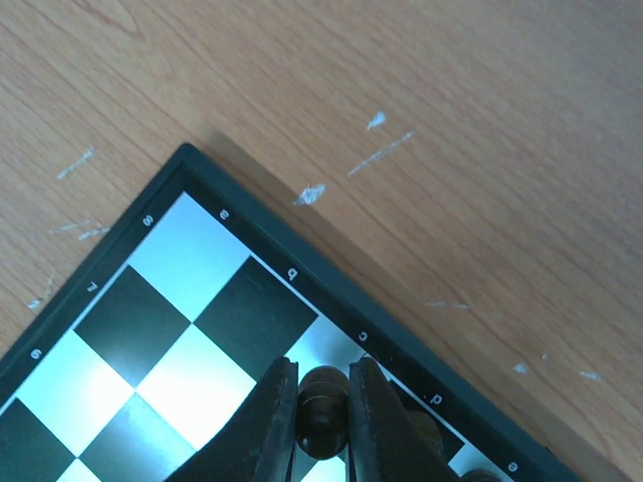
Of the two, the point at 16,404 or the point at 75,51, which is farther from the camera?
the point at 75,51

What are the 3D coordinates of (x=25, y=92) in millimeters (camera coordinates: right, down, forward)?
(-124, -62, 163)

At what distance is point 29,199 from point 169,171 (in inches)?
2.77

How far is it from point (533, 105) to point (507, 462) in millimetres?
126

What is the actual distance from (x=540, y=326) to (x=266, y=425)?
0.122 metres

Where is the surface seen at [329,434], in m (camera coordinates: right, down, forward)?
(0.001, 0.042, 0.084)

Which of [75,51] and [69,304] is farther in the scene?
[75,51]

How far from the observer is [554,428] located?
14.1 cm

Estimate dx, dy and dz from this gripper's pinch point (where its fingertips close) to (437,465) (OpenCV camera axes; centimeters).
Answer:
(1.4, -0.4, -4.4)

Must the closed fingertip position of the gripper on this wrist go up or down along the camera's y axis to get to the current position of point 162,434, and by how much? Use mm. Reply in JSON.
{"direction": "down", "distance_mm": 34}

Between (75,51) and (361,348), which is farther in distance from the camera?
(75,51)

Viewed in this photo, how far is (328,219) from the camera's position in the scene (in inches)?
5.94

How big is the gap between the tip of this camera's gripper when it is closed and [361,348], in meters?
0.038

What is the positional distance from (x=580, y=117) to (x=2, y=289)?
237 millimetres

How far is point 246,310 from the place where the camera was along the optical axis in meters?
0.135

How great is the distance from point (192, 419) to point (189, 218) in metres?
0.070

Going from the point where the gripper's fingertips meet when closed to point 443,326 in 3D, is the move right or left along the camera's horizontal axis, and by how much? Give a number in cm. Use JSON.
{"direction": "right", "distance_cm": 4.4}

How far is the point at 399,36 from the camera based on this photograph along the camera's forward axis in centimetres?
15.2

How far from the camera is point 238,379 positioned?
0.441 ft

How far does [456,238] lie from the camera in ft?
0.482

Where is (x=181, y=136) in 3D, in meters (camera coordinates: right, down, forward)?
(-0.056, -0.042, 0.157)

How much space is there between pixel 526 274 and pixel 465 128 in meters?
0.059

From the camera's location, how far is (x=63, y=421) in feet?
0.455

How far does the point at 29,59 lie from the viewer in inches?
6.45

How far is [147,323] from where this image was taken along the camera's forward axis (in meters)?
0.138
